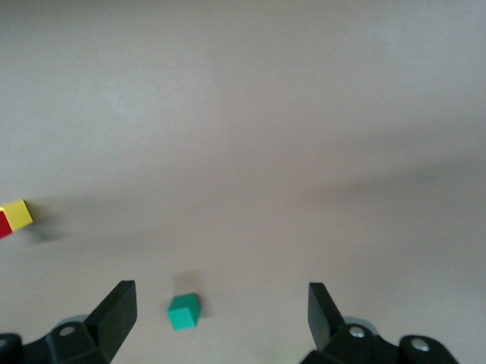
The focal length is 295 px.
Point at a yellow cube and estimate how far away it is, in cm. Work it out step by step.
Position in the image: (18, 213)
Opposite edges: (11, 203), (21, 227)
Size in pixels = √((21 − 11)² + (227 − 203)²) = 26 px
Real size ≈ 5.0 cm
Distance = focal length × real size ÷ size in pixels = 295 × 5.0 ÷ 26 = 56.7 cm
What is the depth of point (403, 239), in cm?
55.9
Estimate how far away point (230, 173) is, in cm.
54.9
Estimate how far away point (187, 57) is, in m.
0.501
